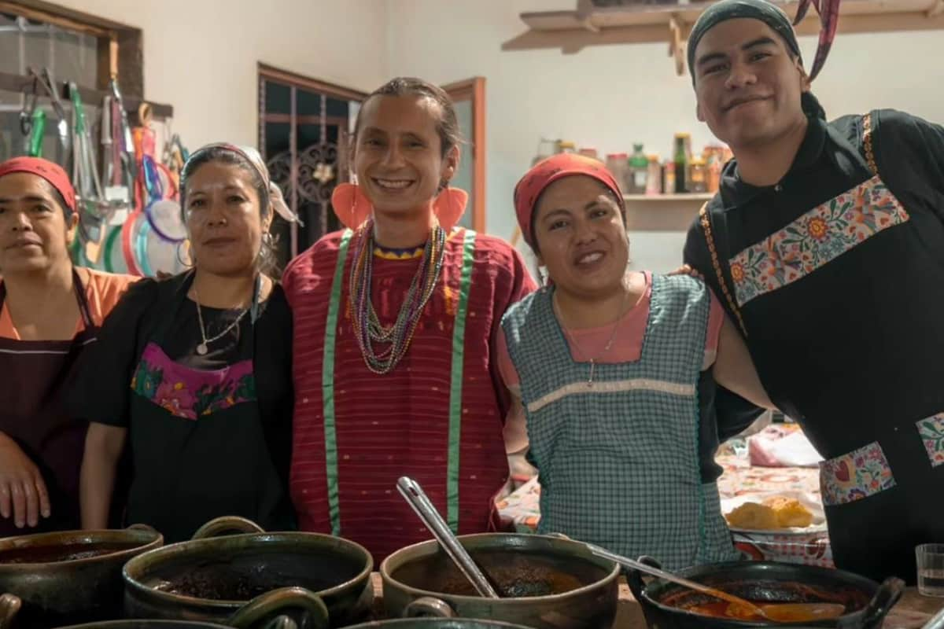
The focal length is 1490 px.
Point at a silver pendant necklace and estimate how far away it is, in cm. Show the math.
Position in the image: (607, 342)
Edges: (587, 386), (627, 291)
Apparent size = sqrt((627 - 587)^2 + (386 - 291)^2) = 103 px
Physical size: about 20.0 cm
Distance from the camera = focal length * physical size / apparent size = 1490 * 20.0 / 103 = 289.3 cm
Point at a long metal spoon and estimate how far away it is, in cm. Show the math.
Position in the image: (444, 535)
Edges: (400, 478), (492, 598)
Apparent size = sqrt((492 - 400)^2 + (598 - 478)^2) = 151 px
Physical size: about 22.2 cm
Distance from the camera = focal length * physical size / apparent size = 1490 * 22.2 / 151 = 219.1 cm
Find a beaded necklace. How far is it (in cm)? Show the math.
Position in the image: (407, 310)
Edges: (369, 368), (437, 225)
Apparent size = sqrt((437 - 369)^2 + (368 - 225)^2) = 158 px
Physical size: about 33.3 cm
Distance from the camera = focal length * physical size / apparent size = 1490 * 33.3 / 158 = 314.0 cm
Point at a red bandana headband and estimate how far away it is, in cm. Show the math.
Position in the image: (552, 175)
Edges: (514, 204), (602, 164)
Apparent size = sqrt((602 - 514)^2 + (204 - 164)^2) = 97 px
Physical size: about 19.0 cm
Distance from the camera = focal length * physical size / apparent size = 1490 * 19.0 / 97 = 291.9 cm
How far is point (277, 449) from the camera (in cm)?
310.1
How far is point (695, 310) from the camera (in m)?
2.906
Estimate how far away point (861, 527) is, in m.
2.842
